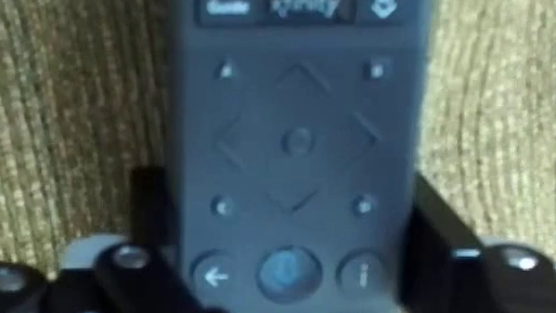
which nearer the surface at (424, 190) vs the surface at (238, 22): surface at (238, 22)
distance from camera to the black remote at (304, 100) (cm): 14.3
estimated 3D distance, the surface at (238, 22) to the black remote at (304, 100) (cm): 1.8
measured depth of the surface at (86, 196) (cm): 16.6
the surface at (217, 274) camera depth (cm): 15.1
